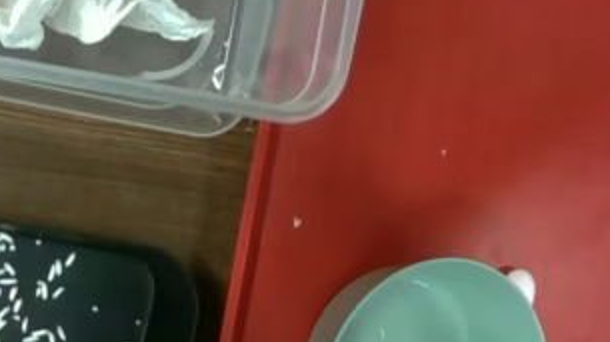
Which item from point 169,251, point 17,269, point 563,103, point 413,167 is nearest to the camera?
point 17,269

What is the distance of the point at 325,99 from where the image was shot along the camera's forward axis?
0.649 ft

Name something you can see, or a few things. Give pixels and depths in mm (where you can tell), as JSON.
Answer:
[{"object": "clear tub", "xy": [297, 55]}, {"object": "black tray", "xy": [99, 337], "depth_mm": 272}]

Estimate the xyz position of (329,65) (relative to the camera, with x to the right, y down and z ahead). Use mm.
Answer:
(7, -32, 200)

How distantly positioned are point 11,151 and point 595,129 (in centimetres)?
31.1

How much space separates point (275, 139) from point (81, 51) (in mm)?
93

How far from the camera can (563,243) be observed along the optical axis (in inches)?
14.67

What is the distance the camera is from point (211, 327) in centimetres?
29.4

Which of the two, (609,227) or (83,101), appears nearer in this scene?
(83,101)

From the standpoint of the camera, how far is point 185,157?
0.288m

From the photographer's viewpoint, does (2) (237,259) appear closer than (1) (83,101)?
No

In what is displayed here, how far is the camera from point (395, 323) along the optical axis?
0.326 meters

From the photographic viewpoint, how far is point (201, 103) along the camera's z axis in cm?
18.7

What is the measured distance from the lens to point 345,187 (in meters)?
0.318

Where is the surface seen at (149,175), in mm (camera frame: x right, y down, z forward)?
(-69, 2, 282)

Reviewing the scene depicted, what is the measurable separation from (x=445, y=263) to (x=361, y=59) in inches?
4.14

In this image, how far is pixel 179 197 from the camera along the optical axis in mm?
288

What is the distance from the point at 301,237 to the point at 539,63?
0.167m
